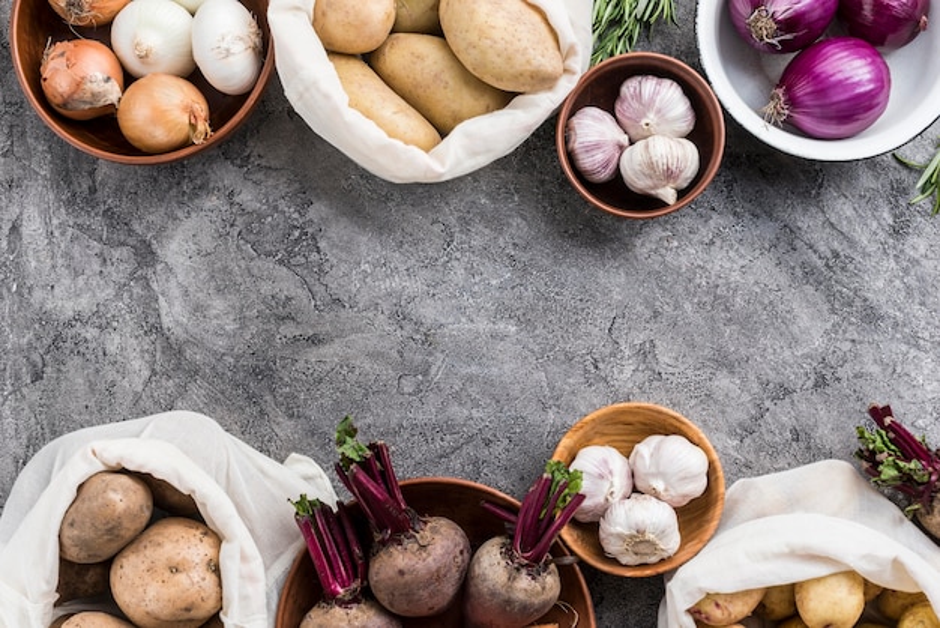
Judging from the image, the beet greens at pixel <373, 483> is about 82 mm long.
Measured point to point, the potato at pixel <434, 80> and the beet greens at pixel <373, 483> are 271 mm apart.
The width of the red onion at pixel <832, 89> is 66 mm.
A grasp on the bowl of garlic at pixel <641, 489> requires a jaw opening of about 118 mm.
